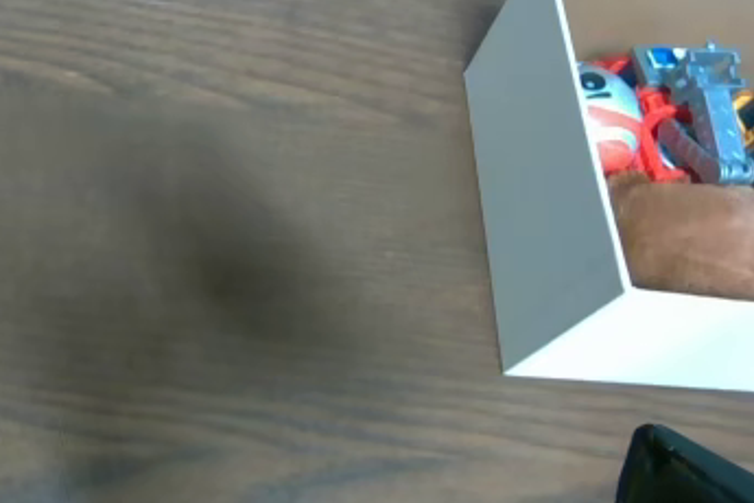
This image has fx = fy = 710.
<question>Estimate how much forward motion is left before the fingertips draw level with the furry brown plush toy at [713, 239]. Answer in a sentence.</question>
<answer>The along-axis distance from the fingertips to the furry brown plush toy at [713, 239] works out to 17.9 centimetres.</answer>
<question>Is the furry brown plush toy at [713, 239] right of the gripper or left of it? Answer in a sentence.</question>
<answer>In this image, the furry brown plush toy at [713, 239] sits on the gripper's right.</answer>
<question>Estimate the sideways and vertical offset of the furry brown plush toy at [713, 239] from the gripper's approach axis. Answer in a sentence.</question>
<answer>The alignment correction needed for the furry brown plush toy at [713, 239] in the tool frame is 17.7 centimetres to the right and 6.2 centimetres down.</answer>
